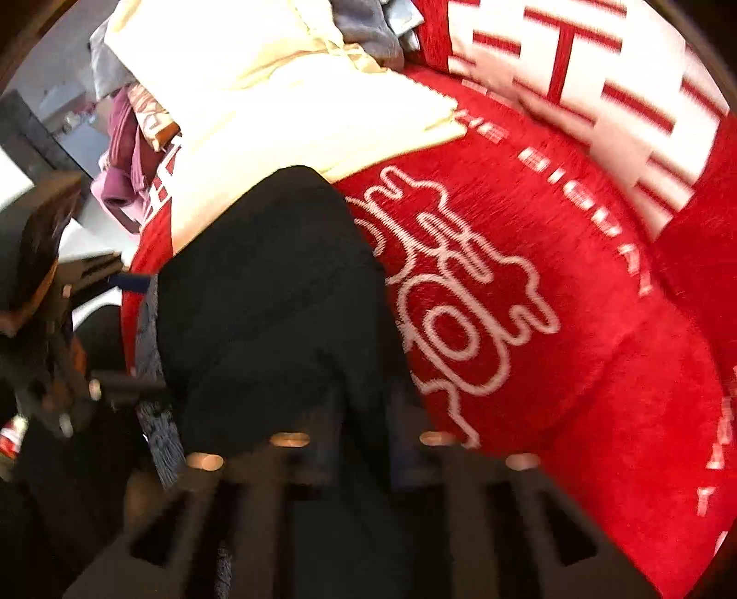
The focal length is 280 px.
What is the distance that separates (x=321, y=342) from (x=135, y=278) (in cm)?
17.3

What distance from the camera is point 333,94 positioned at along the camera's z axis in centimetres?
24.0

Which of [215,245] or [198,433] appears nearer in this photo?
[198,433]

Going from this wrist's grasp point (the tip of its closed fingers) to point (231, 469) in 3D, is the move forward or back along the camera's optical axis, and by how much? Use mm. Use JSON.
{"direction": "back", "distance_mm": 64}

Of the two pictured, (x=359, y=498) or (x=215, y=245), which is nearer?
(x=359, y=498)

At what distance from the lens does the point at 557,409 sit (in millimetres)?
136

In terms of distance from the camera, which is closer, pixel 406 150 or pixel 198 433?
pixel 198 433

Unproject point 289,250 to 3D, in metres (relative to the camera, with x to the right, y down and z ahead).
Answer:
(-0.037, -0.032, 0.141)

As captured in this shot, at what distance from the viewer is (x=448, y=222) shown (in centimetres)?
17.4

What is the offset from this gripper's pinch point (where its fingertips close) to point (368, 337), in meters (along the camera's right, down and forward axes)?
(0.002, -0.026, -0.006)

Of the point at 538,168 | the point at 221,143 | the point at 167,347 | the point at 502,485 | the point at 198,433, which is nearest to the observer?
the point at 502,485

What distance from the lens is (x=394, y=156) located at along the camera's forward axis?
20.2 cm

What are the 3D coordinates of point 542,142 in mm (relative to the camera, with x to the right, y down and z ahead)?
(188, -178, 211)

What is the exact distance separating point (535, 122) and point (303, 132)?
0.861ft

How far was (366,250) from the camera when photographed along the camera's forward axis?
140 millimetres

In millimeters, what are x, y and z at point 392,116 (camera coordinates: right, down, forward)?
(28, -179, 212)

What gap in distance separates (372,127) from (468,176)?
0.094 metres

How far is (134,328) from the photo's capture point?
20.3 centimetres

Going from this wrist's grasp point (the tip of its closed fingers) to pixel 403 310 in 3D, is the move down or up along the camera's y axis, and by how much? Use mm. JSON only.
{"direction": "up", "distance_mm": 38}

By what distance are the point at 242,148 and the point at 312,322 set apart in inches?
8.44

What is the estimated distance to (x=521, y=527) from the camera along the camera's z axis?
0.045 m

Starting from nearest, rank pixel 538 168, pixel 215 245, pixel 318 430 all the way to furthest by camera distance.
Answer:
1. pixel 318 430
2. pixel 215 245
3. pixel 538 168

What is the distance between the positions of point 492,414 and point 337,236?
128 millimetres

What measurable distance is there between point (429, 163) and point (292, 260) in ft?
0.458

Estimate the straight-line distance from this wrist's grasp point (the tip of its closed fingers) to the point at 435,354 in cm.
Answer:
4.5

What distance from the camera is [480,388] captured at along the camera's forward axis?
0.142 meters

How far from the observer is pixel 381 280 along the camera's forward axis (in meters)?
0.134
